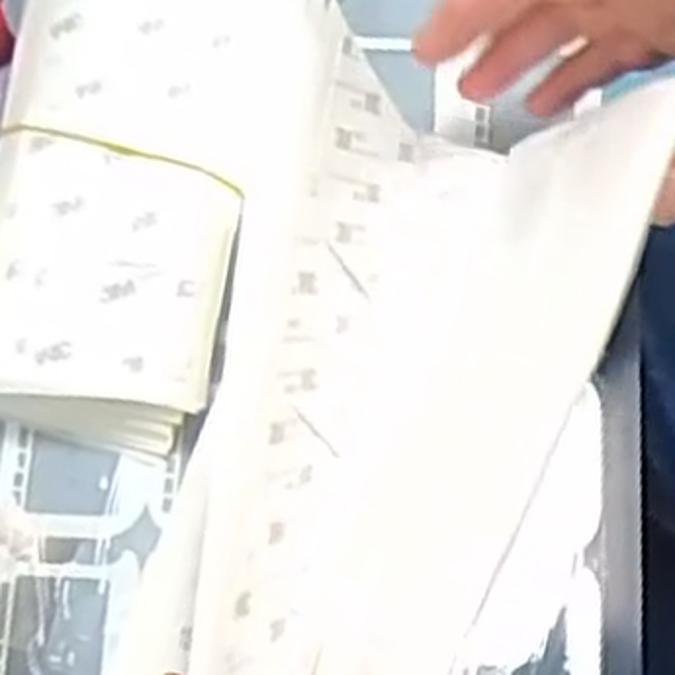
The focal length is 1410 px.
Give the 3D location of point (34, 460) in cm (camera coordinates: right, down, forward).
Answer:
(-10.6, 4.3, 49.3)

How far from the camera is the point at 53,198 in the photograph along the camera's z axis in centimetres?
48.9

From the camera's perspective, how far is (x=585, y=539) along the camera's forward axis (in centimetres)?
47.3

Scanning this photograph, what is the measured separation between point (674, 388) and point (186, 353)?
21.2 cm

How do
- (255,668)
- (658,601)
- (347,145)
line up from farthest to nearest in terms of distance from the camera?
(658,601)
(347,145)
(255,668)

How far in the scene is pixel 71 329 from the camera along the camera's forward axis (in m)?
0.47

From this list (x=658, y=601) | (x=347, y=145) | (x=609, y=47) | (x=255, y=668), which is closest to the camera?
(x=255, y=668)

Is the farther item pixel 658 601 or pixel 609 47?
pixel 658 601

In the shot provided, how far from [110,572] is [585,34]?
240 mm

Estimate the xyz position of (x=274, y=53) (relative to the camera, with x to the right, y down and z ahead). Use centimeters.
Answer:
(-2.2, -9.9, 50.2)

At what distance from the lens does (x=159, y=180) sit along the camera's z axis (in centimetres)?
48.7

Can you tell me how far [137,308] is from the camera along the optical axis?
472 mm

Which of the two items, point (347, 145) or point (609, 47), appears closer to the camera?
point (347, 145)

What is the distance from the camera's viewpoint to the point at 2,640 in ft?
1.54

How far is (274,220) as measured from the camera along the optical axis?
1.328ft

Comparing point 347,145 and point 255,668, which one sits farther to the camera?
point 347,145

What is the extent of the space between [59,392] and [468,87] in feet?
0.55

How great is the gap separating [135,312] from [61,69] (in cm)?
9.8

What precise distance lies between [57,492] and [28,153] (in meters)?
0.12

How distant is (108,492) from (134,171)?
111 millimetres

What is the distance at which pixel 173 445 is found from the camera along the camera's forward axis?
1.582 feet

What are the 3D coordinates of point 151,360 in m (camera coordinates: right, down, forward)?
(-0.061, 0.008, 0.466)

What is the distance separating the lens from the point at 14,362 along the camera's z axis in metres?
0.47
